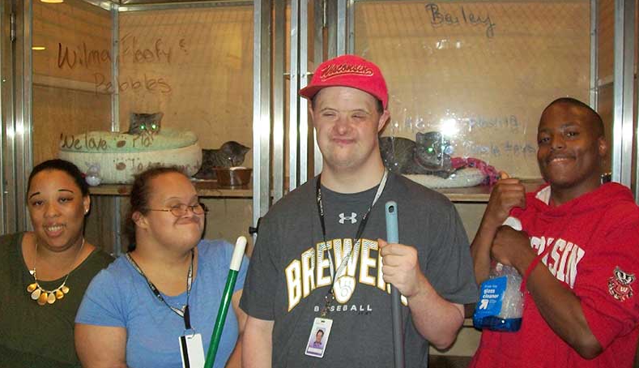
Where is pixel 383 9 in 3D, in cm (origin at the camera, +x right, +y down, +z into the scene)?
(29, -78, 283)

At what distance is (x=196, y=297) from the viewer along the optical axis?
2118 mm

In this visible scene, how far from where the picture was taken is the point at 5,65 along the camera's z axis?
2.91 meters

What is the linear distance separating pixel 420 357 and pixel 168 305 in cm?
87

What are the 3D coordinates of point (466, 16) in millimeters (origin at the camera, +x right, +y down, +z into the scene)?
(646, -733, 2782)

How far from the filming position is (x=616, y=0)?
2.41m

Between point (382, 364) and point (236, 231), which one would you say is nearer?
point (382, 364)

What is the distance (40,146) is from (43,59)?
1.34 ft

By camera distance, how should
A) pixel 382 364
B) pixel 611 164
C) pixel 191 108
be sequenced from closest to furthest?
pixel 382 364
pixel 611 164
pixel 191 108

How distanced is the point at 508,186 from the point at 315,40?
1057mm

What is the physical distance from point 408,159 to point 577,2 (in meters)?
0.99

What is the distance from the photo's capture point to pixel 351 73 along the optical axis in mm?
1673

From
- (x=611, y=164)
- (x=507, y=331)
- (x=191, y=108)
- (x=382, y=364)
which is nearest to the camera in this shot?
(x=382, y=364)

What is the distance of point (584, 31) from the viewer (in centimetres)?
273

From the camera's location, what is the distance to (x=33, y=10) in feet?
9.58

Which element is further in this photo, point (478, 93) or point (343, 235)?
point (478, 93)

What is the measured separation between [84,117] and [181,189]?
1.19m

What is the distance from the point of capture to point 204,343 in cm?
207

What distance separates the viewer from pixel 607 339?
68.9 inches

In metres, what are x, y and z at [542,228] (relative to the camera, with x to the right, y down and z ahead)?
(0.71, 0.14, 2.01)

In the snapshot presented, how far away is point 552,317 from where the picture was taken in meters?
1.81

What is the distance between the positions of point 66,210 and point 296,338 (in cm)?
122

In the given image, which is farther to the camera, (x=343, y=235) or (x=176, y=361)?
(x=176, y=361)
